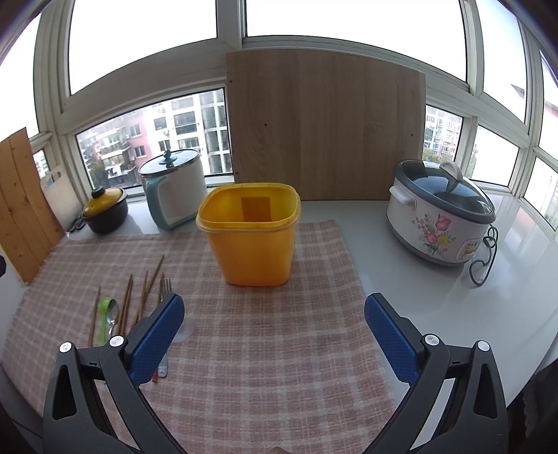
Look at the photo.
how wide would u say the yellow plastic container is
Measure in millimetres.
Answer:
Approx. 122 mm.
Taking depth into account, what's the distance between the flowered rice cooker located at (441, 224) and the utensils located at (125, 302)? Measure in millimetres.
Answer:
Approx. 603 mm.
